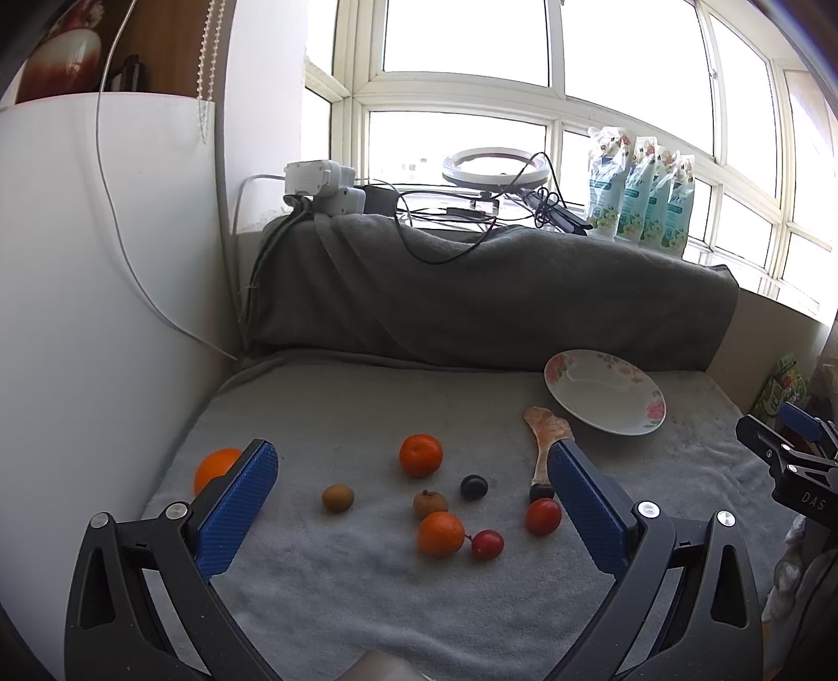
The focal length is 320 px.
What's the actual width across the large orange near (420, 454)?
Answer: 4.0 cm
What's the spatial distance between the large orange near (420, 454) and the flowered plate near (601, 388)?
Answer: 28.1 cm
